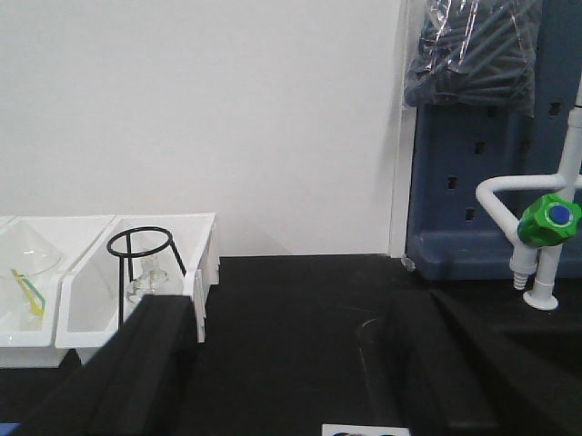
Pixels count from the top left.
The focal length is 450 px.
The real-world distance between the surface at (159, 191) and the surface at (25, 174) is approximately 21.5cm.
Ranking the surface at (25, 174) and the surface at (370, 317) by depth, the farther comes out as the surface at (25, 174).
The surface at (553, 178) lies at roughly 56.6cm from the camera.
Depth-wise, of the surface at (159, 191) and the surface at (554, 414), the nearer is the surface at (554, 414).
distance from the surface at (370, 317) to the surface at (36, 293) is roughly 44.3cm
The photo places the surface at (36, 293) at a depth of 59.2cm.
Measured from the camera, the surface at (127, 141) is 71.7cm away.
